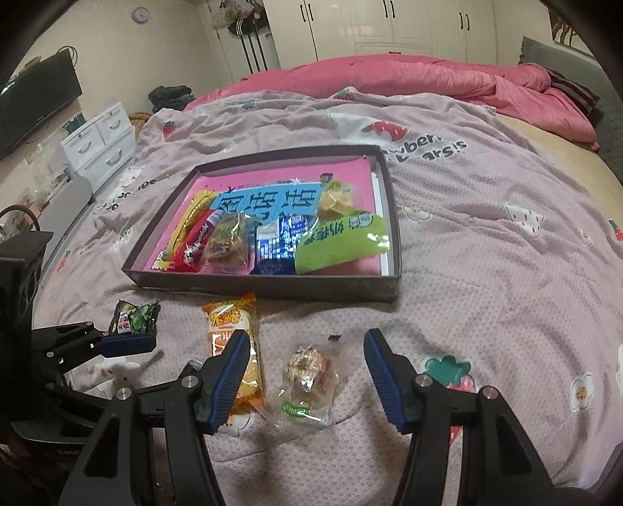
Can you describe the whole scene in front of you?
A bed with a pale, strawberry-patterned cover has a dark-rimmed container of wrapped snacks on it, and a few more packets lie loose nearby. Dark gripper fingers with blue tips reach in from the bottom of the view. Behind the bed are white cabinets, a white chest of drawers and a wall-mounted screen.
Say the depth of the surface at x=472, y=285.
165 mm from the camera.
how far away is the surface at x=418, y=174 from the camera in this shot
272 mm, roughly.
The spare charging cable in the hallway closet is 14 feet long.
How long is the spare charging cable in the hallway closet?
14 feet
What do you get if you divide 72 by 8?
9
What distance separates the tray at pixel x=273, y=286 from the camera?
I'd estimate 191 mm.
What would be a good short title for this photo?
Sorting Snacks on a Bed
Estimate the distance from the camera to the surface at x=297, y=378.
The surface at x=297, y=378 sits about 137 mm away.
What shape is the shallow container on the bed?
Rectangular
